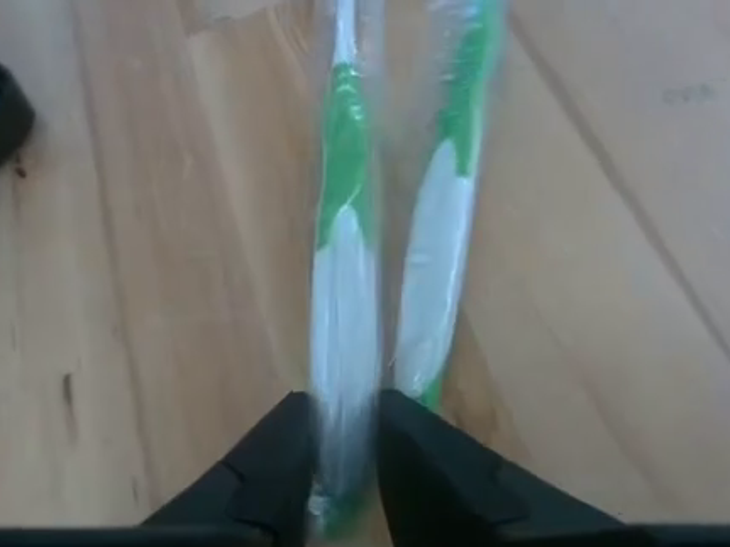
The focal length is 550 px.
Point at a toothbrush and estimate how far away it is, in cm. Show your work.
Pixel: (441, 227)
Edges: (417, 197), (474, 206)
Span in pixels = √((474 - 417)² + (206 - 197)²) = 58 px
Real span ≈ 1.3 cm
Depth = focal length × real span / span in pixels = 550 × 1.3 / 58 = 12.3 cm
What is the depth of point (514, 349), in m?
0.116
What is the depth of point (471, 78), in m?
0.138
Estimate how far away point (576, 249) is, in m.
0.122
